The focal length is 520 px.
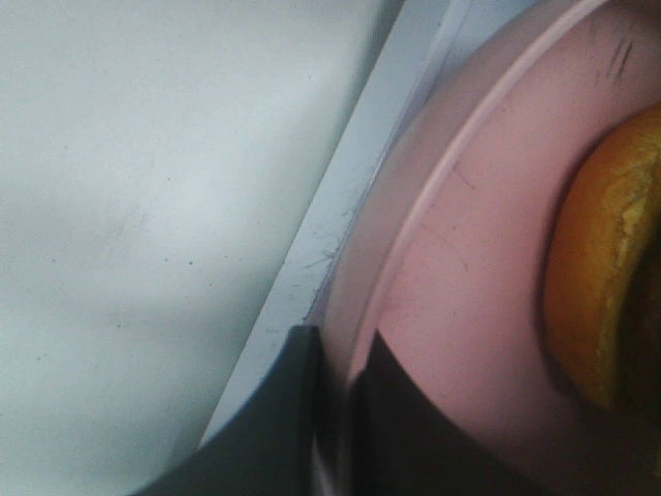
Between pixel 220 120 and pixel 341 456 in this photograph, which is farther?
pixel 220 120

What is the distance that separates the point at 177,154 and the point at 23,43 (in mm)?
56

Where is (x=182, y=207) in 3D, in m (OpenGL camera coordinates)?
(-0.055, 0.008, -0.193)

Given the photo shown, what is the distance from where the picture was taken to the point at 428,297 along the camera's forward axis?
0.387ft

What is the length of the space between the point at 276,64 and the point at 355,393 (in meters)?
0.145

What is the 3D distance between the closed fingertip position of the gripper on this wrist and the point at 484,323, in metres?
0.039

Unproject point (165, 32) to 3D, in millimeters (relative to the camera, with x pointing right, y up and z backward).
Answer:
(-56, 67, -178)

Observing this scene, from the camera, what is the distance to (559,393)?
0.142 meters

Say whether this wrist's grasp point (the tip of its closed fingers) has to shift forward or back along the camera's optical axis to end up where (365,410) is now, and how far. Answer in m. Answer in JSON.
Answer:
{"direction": "back", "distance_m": 0.036}

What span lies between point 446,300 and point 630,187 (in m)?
0.050

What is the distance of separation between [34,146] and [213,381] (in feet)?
0.372

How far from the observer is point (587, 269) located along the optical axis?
0.126m

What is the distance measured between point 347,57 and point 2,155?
0.430ft

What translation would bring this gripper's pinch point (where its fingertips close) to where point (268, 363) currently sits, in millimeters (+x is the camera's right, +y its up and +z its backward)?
(-21, -15, -56)

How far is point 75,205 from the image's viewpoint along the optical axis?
174 mm

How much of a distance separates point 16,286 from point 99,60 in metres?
0.079

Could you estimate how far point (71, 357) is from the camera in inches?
7.27

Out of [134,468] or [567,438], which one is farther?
[134,468]

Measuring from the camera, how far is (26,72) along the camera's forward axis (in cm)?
15.9

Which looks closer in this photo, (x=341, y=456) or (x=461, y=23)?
(x=341, y=456)

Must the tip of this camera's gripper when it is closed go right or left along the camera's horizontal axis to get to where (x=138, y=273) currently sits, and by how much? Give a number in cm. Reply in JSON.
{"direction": "left", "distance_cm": 7.1}

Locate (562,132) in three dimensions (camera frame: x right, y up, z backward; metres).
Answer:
(0.055, 0.023, -0.124)

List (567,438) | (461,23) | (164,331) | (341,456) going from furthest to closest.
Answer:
(164,331) > (461,23) > (567,438) > (341,456)

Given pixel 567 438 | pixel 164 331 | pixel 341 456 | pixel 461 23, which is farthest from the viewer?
pixel 164 331

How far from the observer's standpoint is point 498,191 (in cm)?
12.1

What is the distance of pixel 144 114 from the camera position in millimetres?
179

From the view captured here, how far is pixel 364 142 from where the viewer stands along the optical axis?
18.3 centimetres
